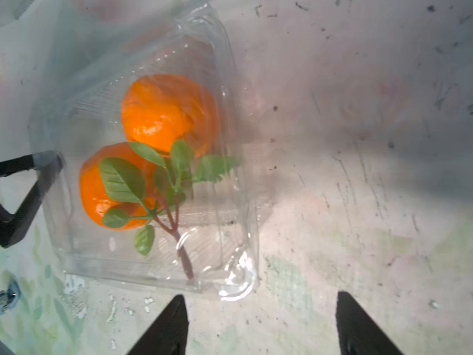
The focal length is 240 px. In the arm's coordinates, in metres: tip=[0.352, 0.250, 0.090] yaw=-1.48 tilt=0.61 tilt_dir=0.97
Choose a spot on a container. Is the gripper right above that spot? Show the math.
Container: at (228, 272)
Spot straight below the gripper: (309, 237)
Offset right in the image ≈ -0.067 m
Offset up in the image ≈ -0.039 m
Image right, in the arm's axes = (cos(yaw), sin(yaw)) = (cos(-1.48), sin(-1.48)) = (0.091, -0.996)
Image up, in the arm's axes = (-sin(yaw), cos(yaw)) = (0.996, 0.091)
Move = offset right · image right + offset up · image up = -0.067 · (0.091, -0.996) + (-0.039) · (0.996, 0.091) = (-0.045, 0.063) m
Goal = tip + move = (0.352, 0.250) + (-0.045, 0.063) = (0.307, 0.313) m
Distance to move = √((-0.045)² + 0.063²) = 0.077 m
Lined up (within 0.02 m)? 0.077 ≥ 0.02, so no
